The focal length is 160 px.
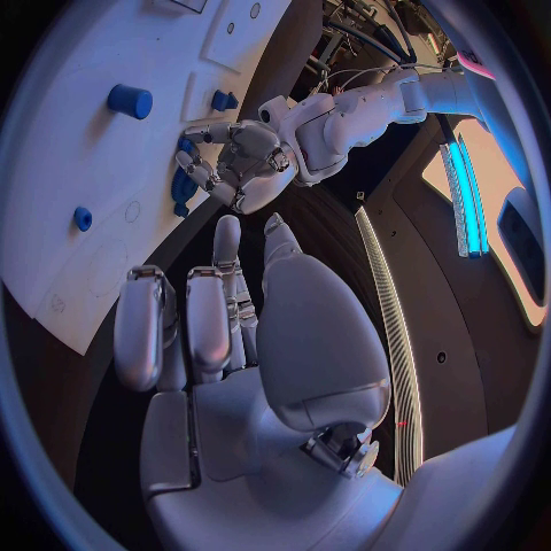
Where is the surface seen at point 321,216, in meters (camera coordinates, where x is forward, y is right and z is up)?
(1.743, 0.606, 0.558)

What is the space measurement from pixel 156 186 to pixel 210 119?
0.121 meters

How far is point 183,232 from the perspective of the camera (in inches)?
12.41

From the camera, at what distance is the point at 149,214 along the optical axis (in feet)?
0.564

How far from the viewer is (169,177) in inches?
6.99

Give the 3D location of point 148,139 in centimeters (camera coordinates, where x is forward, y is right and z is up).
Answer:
(10.9, -13.0, 11.5)

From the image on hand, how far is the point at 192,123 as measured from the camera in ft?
0.520

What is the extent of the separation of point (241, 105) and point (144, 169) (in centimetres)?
23.8

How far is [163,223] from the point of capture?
0.218m

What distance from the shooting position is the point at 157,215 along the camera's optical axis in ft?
0.633

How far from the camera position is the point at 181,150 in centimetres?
16.3

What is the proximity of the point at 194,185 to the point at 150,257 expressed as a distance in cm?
12.4

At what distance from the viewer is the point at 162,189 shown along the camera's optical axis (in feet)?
0.580

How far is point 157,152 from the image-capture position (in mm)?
132

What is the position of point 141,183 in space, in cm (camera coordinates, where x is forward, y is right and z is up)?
(13.2, -15.2, 8.6)

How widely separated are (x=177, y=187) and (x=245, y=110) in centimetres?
22.8
